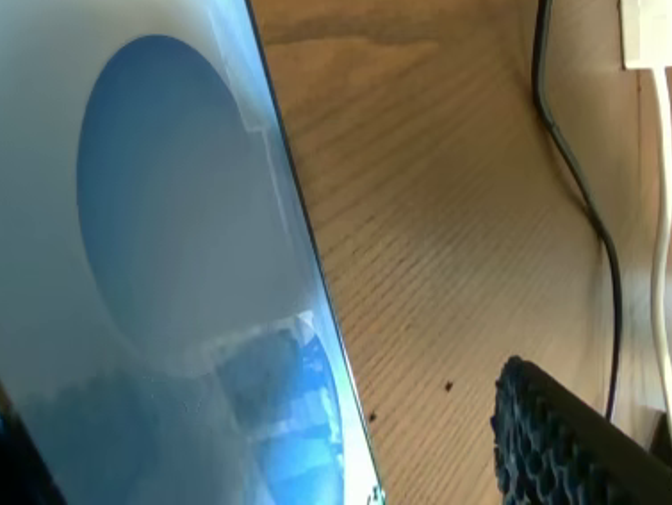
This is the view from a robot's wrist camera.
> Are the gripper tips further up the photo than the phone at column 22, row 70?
no
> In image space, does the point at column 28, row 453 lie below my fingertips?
yes
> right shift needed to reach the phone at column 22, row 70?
no
